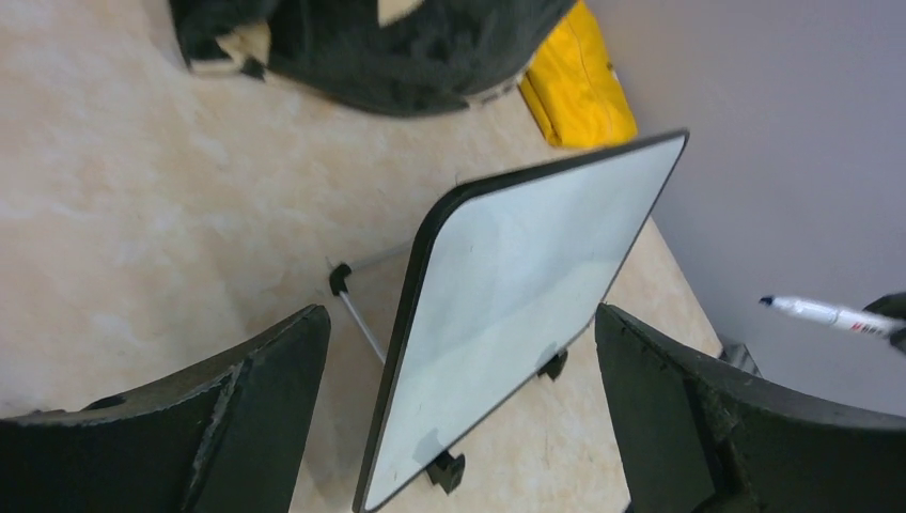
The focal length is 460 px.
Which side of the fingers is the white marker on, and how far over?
For the white marker: 0.161 m right.
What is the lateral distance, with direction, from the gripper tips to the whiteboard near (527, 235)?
Should be 0.032 m right.
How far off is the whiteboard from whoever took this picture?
I'd say 0.220 m.
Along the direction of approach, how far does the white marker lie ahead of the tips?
Something like 0.021 m.
